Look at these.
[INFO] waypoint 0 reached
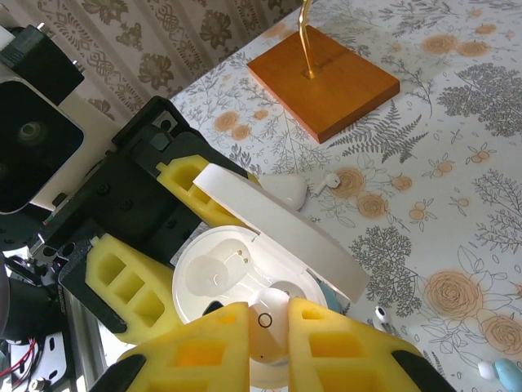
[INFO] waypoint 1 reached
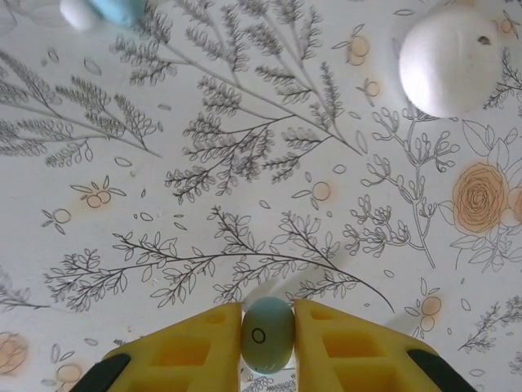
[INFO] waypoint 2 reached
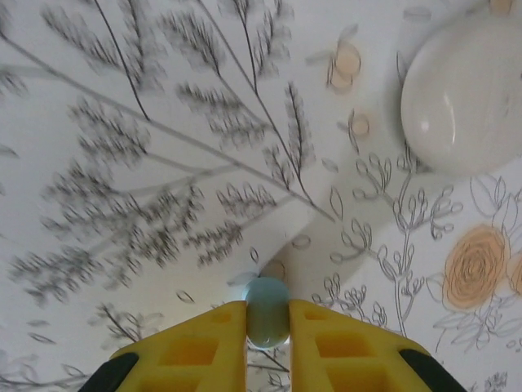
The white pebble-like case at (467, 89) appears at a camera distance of 89 mm.
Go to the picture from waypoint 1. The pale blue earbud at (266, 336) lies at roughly 84 mm from the camera.
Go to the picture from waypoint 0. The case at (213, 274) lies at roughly 112 mm from the camera.
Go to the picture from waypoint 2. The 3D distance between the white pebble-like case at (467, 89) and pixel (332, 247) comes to 62 mm.
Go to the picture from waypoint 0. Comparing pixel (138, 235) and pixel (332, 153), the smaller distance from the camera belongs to pixel (138, 235).
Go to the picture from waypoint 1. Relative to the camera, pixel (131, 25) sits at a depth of 120 mm.
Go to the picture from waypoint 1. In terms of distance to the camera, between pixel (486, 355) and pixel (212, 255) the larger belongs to pixel (486, 355).
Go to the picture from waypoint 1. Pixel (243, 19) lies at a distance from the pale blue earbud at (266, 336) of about 121 mm.
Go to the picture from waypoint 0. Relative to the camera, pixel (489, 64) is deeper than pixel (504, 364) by 152 mm.
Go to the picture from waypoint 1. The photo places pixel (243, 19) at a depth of 132 mm.
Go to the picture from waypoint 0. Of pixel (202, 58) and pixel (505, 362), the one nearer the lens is pixel (505, 362).
